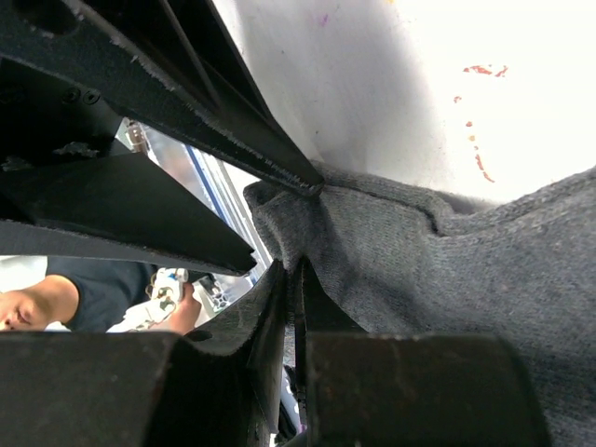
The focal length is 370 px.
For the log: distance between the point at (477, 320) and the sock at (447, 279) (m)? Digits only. 0.012
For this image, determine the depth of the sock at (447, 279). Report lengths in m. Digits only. 0.088
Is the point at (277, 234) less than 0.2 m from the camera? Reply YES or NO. YES
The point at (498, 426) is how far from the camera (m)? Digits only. 0.029
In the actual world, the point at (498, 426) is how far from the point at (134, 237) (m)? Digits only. 0.111
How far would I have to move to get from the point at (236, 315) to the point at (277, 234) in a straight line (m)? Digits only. 0.048
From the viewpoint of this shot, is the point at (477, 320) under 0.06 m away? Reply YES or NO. NO
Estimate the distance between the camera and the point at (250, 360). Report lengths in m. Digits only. 0.073
